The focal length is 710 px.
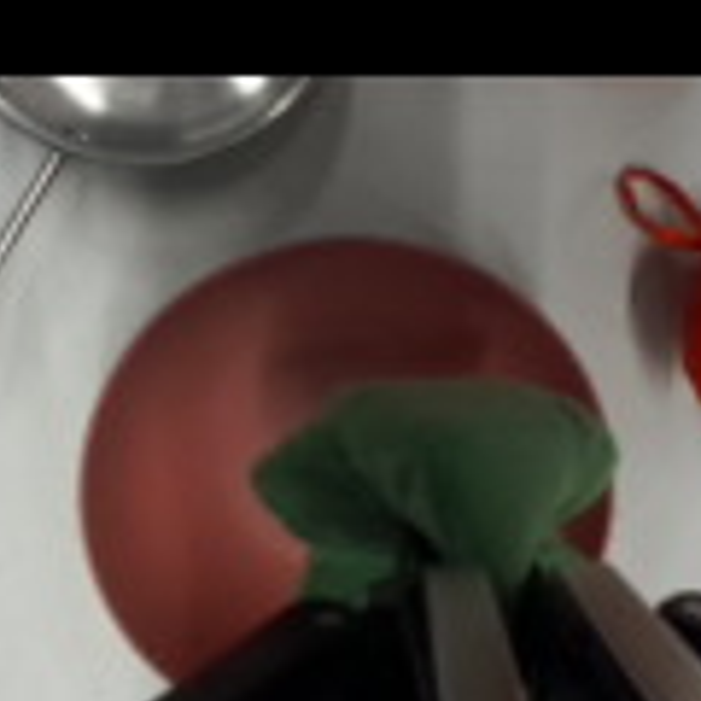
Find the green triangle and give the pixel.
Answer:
(435, 481)

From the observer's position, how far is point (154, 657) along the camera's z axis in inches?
8.87

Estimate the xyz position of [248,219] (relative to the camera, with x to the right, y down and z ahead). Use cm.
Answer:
(-3.8, -4.8, 27.1)

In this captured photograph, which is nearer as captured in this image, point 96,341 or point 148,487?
point 148,487

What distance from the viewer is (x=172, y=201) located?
26.8 centimetres

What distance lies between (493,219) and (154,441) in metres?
0.151

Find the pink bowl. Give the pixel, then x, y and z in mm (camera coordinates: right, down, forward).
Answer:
(207, 476), at (-55, 48, 265)

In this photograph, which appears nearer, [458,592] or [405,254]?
[458,592]

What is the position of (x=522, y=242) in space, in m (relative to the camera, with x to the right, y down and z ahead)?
(0.065, -0.040, 0.281)

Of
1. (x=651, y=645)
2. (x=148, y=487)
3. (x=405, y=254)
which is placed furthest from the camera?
(x=148, y=487)

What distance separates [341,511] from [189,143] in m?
0.160

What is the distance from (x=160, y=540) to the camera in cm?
24.7

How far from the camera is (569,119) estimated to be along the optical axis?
0.277 meters

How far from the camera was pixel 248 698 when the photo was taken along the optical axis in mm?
86

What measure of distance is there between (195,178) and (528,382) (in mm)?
141

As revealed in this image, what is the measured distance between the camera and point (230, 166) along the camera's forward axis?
0.268 m

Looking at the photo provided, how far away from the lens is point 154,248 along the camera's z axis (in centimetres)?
26.9

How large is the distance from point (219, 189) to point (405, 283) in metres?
0.081

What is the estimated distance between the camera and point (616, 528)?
11.75 inches
